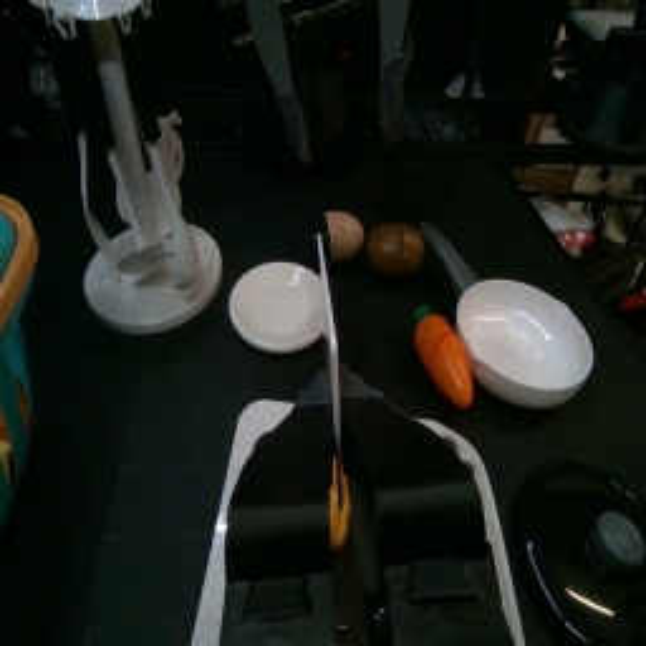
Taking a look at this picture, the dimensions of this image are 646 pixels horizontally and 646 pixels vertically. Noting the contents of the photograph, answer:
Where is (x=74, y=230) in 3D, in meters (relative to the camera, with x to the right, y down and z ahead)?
(-0.280, -0.080, 0.440)

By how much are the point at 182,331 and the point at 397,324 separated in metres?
0.197

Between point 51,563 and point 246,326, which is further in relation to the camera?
point 246,326

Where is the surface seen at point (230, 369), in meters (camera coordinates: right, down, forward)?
(-0.079, 0.028, 0.335)

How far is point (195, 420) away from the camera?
305 millimetres

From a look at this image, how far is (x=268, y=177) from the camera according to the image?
1.729ft

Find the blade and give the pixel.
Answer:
[336,382]

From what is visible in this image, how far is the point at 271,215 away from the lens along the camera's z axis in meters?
0.474

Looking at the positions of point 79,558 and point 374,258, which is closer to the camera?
point 79,558

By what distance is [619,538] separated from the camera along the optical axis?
0.743ft

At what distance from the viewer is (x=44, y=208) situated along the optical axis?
0.463 m

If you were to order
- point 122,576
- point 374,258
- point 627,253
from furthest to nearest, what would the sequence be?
point 627,253, point 374,258, point 122,576

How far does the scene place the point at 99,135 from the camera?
0.305m

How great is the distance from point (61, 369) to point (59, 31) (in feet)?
0.628

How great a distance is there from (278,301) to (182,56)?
0.490 m

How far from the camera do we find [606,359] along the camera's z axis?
0.361 meters

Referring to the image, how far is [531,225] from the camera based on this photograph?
492 millimetres

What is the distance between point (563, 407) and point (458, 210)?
242 millimetres
